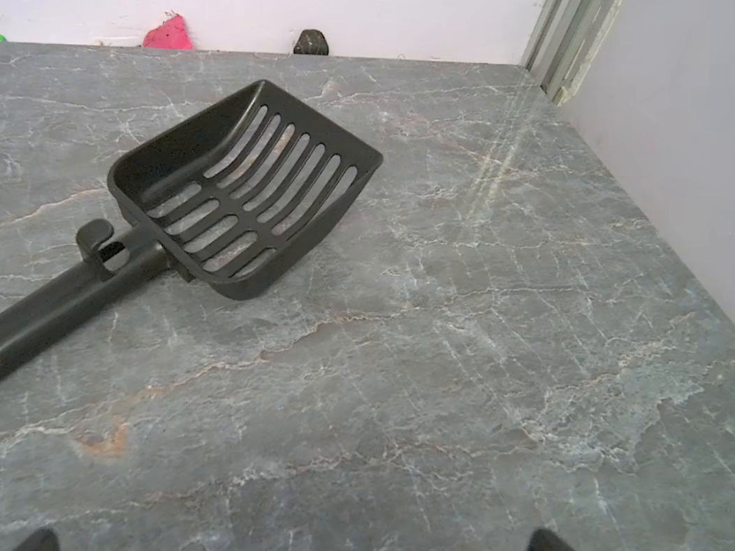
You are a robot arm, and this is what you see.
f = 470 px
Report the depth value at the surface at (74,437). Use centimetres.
15.7 centimetres
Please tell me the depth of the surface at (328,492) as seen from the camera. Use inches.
6.6 inches
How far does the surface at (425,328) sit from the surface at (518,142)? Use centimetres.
18.7 centimetres
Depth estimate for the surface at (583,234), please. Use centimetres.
30.2 centimetres
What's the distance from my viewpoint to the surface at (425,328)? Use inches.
9.0 inches
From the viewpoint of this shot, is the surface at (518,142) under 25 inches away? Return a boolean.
true
